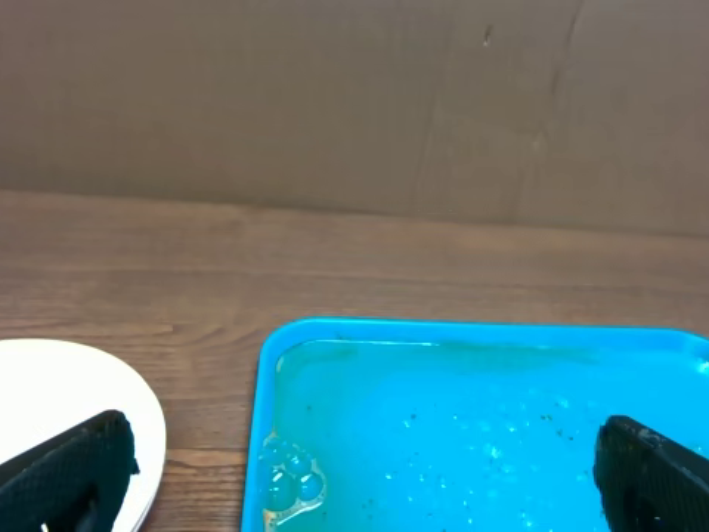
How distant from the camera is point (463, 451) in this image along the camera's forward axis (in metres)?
0.303

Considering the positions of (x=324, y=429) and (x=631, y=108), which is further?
(x=631, y=108)

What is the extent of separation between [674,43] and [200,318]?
0.605 metres

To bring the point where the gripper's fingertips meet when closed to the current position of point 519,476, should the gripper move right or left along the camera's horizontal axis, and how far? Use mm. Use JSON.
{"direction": "right", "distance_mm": 100}

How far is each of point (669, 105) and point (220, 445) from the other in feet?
2.099

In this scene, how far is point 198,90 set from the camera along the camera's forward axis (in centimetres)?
53.7

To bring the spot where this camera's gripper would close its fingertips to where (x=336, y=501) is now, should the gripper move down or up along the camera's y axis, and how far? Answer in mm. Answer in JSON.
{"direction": "down", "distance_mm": 96}

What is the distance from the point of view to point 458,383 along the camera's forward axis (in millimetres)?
358

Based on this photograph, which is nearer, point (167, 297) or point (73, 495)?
point (73, 495)

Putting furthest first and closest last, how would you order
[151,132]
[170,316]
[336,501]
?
[151,132] → [170,316] → [336,501]

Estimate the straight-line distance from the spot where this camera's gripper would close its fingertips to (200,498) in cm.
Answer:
20.7

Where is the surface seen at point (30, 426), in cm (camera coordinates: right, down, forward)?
(-18.7, 9.3, 27.8)

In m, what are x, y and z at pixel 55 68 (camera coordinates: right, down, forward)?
(-0.320, -0.211, 0.517)

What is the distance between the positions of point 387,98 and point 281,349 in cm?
33.5

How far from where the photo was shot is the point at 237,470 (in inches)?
10.92

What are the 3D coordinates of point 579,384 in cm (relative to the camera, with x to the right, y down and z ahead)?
(17.8, 9.4, 37.2)

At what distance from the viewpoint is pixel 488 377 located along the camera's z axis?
1.203ft

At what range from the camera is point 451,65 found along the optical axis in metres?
0.541

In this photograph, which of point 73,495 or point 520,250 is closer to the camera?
point 73,495

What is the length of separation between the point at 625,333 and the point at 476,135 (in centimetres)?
29.0

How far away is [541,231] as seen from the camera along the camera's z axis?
25.51 inches

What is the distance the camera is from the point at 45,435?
275 millimetres

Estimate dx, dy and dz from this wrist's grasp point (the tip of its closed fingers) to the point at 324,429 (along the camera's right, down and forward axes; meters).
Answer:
(-0.020, 0.070, 0.211)

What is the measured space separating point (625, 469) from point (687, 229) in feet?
2.462

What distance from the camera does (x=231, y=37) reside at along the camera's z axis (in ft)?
1.676

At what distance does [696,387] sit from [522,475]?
201mm

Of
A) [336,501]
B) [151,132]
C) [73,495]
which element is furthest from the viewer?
[151,132]
